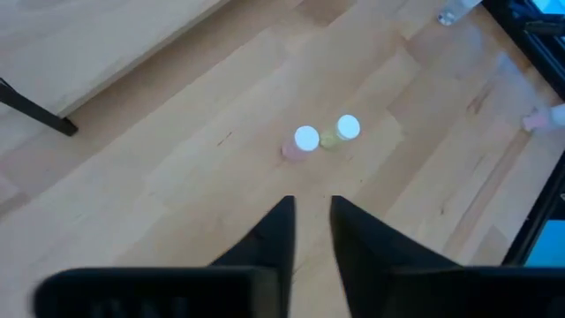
Question: How big is the sideways gap from the hand to the cap @ x=348, y=126, and which way?
Answer: Right 0.058 meters

Question: What distance separates the cap @ x=348, y=126 from the camera?
Answer: 0.311 meters

Question: Tell me the along-axis distance from the gripper's tips to the tiny bottle @ x=301, y=145.
Answer: 0.185 meters

